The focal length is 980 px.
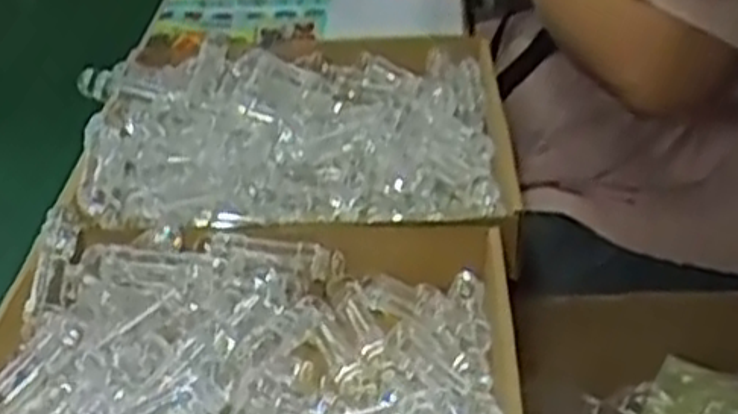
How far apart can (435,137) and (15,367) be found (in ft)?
1.15

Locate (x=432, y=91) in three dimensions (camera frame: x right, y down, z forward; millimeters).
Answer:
(53, -97, 833)

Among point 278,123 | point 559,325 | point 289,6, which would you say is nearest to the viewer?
point 278,123

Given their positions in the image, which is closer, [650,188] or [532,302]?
[532,302]

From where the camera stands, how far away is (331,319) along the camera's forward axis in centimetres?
64.6

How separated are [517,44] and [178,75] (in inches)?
18.61

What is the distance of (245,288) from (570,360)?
337mm

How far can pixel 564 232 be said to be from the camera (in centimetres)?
92.9

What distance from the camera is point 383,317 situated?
2.097 ft

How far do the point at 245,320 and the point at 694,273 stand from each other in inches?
17.82

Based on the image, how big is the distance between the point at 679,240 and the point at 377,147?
0.40 metres

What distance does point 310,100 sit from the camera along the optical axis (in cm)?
83.7

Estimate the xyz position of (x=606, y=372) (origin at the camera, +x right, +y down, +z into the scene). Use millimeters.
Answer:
(206, 144, 852)

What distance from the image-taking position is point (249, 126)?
2.515 feet

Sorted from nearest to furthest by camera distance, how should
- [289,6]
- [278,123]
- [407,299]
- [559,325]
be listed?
1. [407,299]
2. [278,123]
3. [559,325]
4. [289,6]

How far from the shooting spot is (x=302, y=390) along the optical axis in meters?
0.57

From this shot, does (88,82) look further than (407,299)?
Yes

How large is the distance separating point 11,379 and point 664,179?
0.59m

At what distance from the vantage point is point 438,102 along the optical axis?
82.0 centimetres

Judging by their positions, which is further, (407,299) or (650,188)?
(650,188)

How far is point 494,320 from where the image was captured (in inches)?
22.53

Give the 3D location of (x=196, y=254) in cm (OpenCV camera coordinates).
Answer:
(-10.9, 3.0, 62.2)

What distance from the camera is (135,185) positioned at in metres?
0.70
